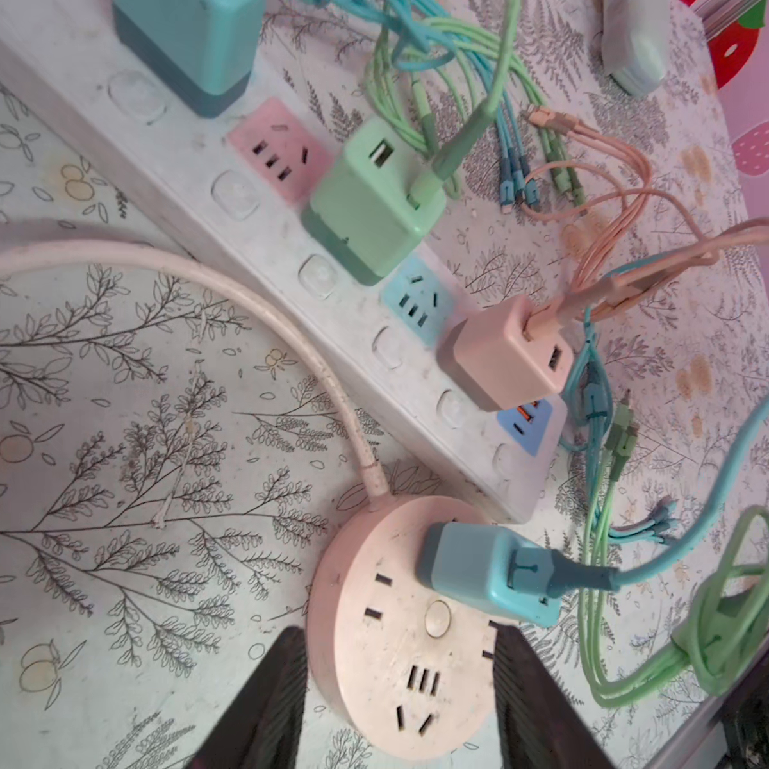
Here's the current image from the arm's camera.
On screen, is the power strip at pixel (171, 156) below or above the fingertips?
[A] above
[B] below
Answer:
A
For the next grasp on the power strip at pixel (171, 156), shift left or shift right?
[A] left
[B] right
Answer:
A
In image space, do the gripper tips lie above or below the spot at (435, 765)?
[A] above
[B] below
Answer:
A
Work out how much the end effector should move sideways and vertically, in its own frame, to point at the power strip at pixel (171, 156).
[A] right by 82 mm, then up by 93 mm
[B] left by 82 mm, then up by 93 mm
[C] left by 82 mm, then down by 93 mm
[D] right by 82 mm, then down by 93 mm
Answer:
B
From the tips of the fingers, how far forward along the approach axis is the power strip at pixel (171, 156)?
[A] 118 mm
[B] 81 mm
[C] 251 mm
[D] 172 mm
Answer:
A
